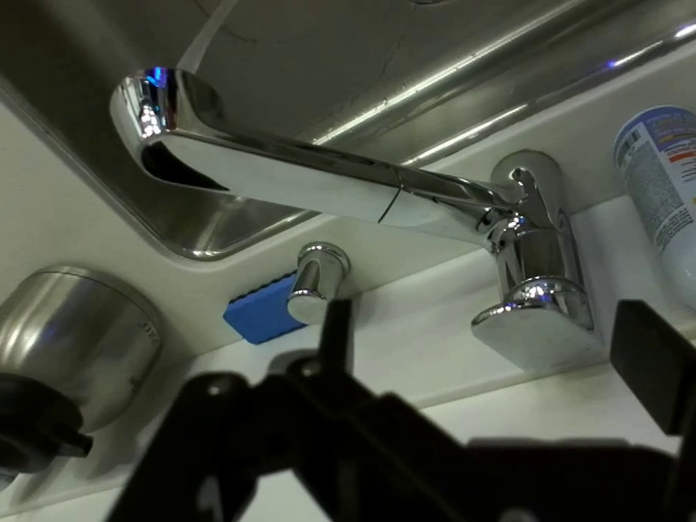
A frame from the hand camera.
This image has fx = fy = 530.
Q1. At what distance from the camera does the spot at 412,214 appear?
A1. 33.3 cm

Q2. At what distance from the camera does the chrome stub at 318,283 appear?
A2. 48.5 cm

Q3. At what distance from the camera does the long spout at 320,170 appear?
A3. 29.4 cm

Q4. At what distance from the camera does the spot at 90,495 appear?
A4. 58.1 cm

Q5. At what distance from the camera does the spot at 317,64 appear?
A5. 54.1 cm

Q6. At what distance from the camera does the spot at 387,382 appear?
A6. 43.4 cm

